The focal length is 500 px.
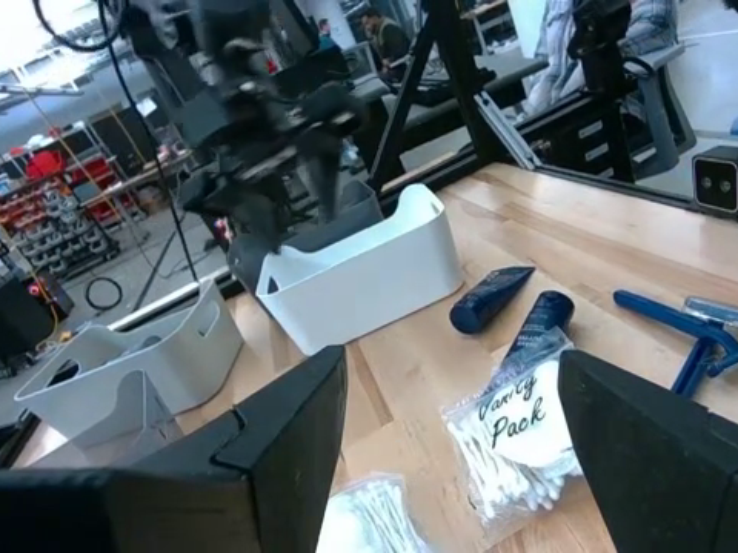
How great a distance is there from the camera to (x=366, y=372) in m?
0.392

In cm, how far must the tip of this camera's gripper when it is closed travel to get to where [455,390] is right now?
23.6

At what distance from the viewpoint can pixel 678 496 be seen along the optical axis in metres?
0.064

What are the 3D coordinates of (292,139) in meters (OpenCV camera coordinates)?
(-0.062, -0.113, 0.416)

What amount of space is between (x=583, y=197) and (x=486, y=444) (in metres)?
0.321

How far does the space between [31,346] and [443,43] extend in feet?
11.246

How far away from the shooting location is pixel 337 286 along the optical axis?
1.411 feet

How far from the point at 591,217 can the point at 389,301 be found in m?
0.204

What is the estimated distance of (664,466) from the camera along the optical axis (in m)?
0.066

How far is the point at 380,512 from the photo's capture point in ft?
0.840

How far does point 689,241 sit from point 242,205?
1.216ft

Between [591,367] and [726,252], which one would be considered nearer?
[591,367]

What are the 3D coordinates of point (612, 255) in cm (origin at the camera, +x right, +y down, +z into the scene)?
(19.7, -1.7, 38.8)

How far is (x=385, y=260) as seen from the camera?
16.77 inches

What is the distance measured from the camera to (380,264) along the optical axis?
1.402ft

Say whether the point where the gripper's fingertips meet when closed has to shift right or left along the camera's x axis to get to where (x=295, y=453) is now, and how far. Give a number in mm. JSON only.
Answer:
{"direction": "left", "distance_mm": 29}

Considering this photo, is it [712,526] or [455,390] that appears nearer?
[712,526]

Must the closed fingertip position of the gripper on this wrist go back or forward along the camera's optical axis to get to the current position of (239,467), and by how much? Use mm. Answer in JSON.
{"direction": "back", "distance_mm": 49}

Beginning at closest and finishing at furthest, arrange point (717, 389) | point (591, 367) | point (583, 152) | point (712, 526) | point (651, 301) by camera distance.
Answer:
point (712, 526)
point (591, 367)
point (717, 389)
point (651, 301)
point (583, 152)

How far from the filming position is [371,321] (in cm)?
44.5

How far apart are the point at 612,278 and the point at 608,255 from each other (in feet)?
0.103

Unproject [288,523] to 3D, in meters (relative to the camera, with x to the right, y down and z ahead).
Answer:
(-0.011, 0.035, 0.071)

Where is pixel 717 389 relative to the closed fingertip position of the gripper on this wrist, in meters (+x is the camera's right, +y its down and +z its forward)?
(0.161, 0.038, 0.133)

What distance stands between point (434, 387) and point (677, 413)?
0.920 ft

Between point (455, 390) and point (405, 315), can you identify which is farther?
point (405, 315)

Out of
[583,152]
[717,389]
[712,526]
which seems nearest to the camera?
[712,526]

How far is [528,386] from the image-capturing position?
0.254 metres
